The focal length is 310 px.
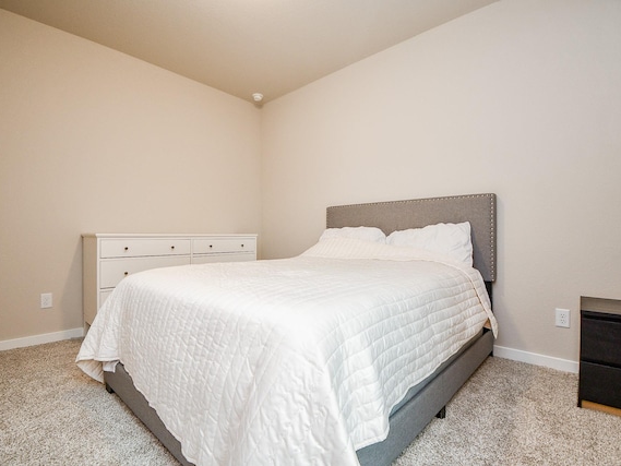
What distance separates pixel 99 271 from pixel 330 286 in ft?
6.38

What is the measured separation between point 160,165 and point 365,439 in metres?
2.98

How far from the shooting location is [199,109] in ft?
10.8

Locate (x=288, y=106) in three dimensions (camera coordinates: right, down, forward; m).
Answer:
(-0.25, -1.46, 3.58)

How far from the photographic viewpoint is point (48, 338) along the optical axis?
2.41m

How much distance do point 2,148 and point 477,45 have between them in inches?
137

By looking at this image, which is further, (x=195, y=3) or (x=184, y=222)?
(x=184, y=222)

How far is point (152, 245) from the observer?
2.50 meters

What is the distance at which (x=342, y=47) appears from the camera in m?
2.68

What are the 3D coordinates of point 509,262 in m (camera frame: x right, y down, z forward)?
(1.34, 0.20, 2.11)

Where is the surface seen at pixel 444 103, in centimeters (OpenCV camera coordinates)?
(103, -100, 240)

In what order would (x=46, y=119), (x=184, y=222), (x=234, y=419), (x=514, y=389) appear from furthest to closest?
(x=184, y=222)
(x=46, y=119)
(x=514, y=389)
(x=234, y=419)

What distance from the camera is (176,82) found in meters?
3.11

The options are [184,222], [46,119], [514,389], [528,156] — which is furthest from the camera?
[184,222]

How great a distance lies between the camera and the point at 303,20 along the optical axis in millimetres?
2323

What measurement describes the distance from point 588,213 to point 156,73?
3.60 m

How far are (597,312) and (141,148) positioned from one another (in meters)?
3.45

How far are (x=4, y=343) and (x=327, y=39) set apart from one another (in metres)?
3.37

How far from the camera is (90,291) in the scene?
7.94ft

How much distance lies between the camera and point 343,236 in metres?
2.62

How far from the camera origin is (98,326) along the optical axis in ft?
4.92

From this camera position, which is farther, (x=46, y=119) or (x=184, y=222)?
(x=184, y=222)

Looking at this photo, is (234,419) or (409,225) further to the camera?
(409,225)
